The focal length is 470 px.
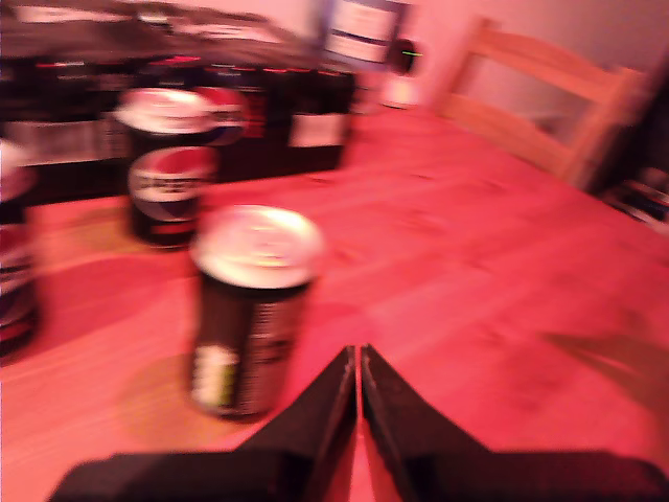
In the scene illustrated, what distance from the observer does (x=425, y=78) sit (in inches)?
41.41

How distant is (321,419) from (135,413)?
21.9cm

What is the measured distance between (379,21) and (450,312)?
1.629 feet

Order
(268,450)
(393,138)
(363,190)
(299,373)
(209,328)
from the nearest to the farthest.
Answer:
1. (268,450)
2. (209,328)
3. (299,373)
4. (363,190)
5. (393,138)

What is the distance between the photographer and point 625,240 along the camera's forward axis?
0.627m

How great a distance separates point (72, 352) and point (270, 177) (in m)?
0.301

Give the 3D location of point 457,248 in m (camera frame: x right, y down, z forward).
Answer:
(0.124, -0.009, 0.507)

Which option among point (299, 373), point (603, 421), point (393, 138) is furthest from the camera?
point (393, 138)

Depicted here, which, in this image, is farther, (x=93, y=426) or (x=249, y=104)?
(x=249, y=104)

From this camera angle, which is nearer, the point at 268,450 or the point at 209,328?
the point at 268,450

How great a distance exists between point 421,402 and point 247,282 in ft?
0.450

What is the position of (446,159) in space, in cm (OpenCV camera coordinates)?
(16.1, -14.8, 72.3)

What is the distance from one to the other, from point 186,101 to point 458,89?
0.762m

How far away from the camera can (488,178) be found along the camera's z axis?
27.55 inches

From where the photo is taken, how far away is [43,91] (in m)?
0.359

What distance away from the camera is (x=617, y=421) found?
0.350m

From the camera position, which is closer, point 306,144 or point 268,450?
point 268,450

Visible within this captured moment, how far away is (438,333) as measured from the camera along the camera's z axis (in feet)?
1.263

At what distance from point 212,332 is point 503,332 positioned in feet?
0.872

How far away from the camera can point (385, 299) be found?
406 millimetres

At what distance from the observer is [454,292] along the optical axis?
43.8 centimetres

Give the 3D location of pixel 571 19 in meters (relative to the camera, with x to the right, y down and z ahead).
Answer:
(0.610, -0.629, 1.260)

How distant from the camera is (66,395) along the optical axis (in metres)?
0.267
